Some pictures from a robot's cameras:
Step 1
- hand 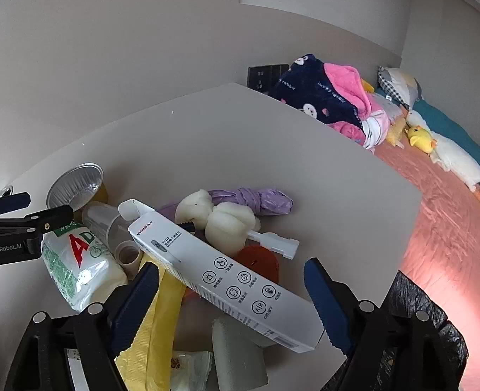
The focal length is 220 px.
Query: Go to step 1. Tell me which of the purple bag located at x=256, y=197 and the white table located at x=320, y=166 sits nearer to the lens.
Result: the purple bag
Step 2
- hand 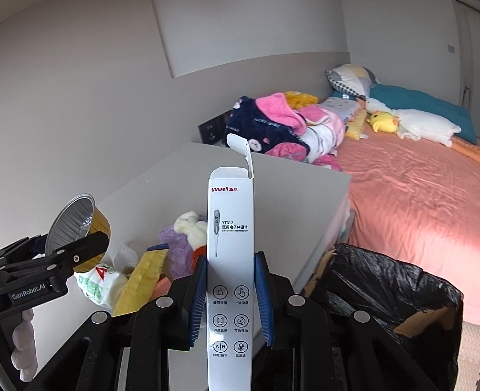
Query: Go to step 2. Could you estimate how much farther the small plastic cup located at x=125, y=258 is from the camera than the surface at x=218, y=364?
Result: around 192mm
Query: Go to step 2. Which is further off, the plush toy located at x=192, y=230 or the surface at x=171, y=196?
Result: the surface at x=171, y=196
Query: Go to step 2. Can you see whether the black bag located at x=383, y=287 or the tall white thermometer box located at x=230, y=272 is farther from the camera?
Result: the black bag
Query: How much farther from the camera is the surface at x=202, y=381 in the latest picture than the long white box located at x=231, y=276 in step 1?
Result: 44mm
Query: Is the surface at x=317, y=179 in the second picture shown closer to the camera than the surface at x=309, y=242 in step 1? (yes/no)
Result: no
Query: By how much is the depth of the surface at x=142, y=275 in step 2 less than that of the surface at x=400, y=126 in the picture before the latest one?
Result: 798mm
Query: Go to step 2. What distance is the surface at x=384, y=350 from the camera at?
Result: around 45mm
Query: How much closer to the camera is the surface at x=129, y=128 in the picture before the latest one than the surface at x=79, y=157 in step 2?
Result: 75mm
